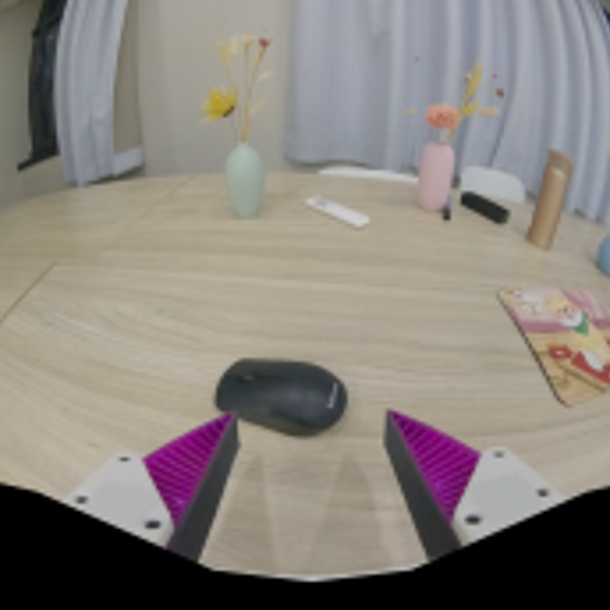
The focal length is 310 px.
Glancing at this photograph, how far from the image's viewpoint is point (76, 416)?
0.221 metres

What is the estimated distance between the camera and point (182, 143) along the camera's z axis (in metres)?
1.123

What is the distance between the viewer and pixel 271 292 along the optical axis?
1.230 feet

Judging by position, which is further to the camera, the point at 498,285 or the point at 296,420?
the point at 498,285

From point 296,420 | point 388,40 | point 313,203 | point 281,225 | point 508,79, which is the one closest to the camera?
point 296,420

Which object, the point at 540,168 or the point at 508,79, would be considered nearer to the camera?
the point at 508,79

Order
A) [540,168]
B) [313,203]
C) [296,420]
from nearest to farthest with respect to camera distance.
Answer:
[296,420], [313,203], [540,168]

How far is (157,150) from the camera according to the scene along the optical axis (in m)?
1.141

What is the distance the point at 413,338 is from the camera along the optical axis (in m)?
0.316

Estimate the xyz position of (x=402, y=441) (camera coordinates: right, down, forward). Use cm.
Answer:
(4.2, 5.9, 12.1)

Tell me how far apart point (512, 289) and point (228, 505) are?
450 millimetres

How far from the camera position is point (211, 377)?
0.898ft

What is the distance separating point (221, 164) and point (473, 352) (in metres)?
1.219

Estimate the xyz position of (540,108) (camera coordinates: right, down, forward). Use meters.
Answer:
(0.999, -0.836, 0.797)

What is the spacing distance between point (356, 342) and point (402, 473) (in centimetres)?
20.1

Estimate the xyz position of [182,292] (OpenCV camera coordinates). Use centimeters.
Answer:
(-15.6, -1.5, 37.4)

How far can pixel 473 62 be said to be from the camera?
737 millimetres

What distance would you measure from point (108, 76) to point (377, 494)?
56.59 inches

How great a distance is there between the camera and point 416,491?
9.4 cm

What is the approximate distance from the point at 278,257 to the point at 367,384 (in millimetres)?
239

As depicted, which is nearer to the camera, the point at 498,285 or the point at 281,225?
the point at 498,285

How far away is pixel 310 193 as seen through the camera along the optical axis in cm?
66.1

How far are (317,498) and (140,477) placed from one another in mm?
147
